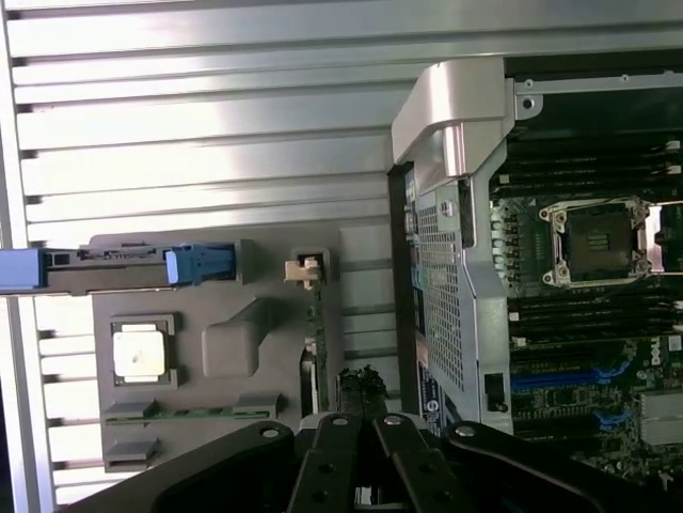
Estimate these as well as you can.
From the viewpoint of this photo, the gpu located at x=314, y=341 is 0.297 m away.
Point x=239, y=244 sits 0.329 m from the camera.
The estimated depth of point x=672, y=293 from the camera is 0.362 m.
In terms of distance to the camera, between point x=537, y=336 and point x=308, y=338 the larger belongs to point x=537, y=336.
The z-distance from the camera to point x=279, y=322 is 0.371 m.
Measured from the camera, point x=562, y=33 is 0.372 m away.
